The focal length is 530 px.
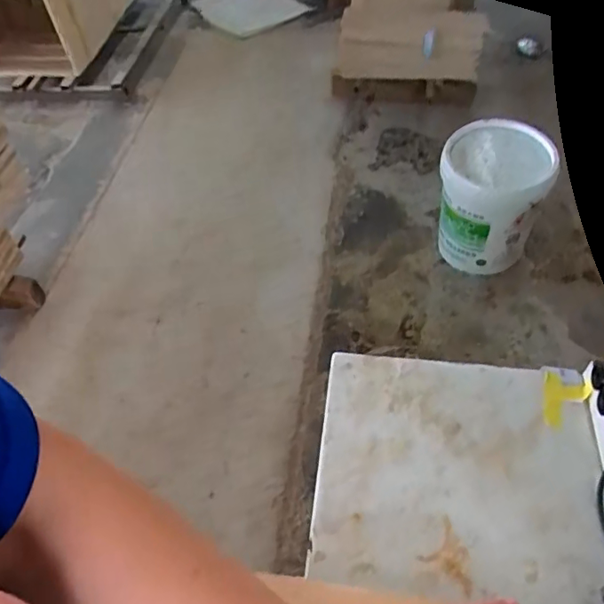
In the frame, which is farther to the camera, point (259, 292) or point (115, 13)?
point (115, 13)

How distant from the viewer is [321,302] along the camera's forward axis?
158.5 cm

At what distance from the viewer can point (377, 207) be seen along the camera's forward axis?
1.857 metres

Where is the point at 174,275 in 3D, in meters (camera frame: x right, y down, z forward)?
(-0.415, -0.085, 1.727)

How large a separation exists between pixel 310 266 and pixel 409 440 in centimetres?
122.8

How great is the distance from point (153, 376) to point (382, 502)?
1163mm

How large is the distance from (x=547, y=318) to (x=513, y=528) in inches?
50.92

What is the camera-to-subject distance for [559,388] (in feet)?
1.685

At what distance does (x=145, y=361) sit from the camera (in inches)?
60.76

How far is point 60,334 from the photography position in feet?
5.088

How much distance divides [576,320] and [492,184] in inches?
20.31

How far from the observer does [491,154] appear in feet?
5.022

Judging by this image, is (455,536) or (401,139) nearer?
(455,536)

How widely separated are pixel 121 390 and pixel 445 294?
0.985 metres

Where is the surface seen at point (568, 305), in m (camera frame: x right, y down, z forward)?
(0.802, 0.009, 1.598)

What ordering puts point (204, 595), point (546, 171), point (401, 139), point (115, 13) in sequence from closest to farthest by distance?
point (204, 595)
point (546, 171)
point (401, 139)
point (115, 13)

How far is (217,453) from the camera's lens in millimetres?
1307

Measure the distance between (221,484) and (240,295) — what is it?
0.596 m

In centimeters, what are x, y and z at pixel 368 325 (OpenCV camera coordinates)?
(18.9, 6.7, 151.7)

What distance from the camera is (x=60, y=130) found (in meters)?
2.174

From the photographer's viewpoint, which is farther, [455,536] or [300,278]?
[300,278]

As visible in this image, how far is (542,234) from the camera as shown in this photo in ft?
6.094

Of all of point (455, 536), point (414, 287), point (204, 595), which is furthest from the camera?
point (414, 287)
